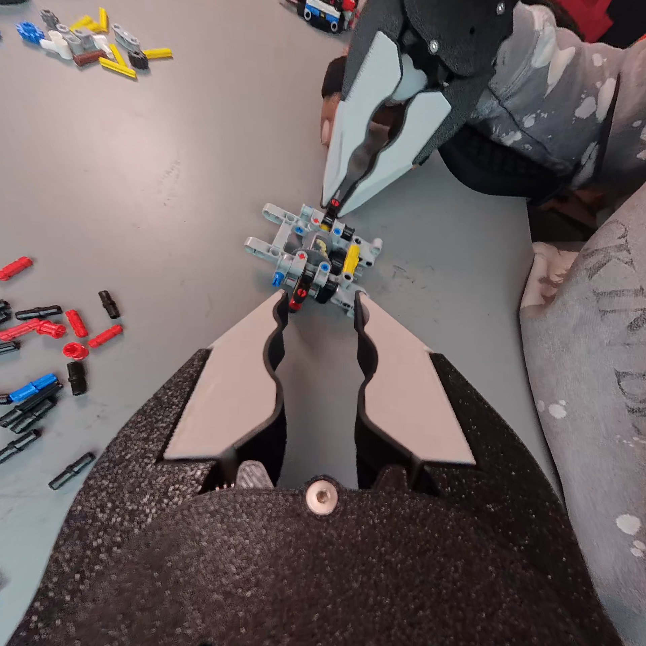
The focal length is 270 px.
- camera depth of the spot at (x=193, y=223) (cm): 18.3
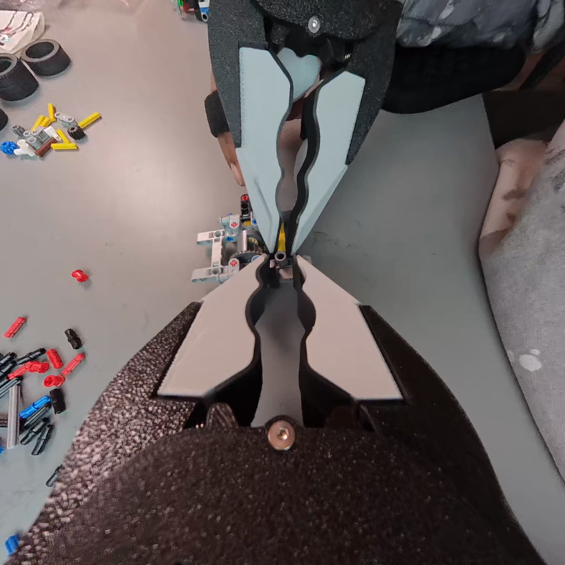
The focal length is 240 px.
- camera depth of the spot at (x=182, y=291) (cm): 18.4
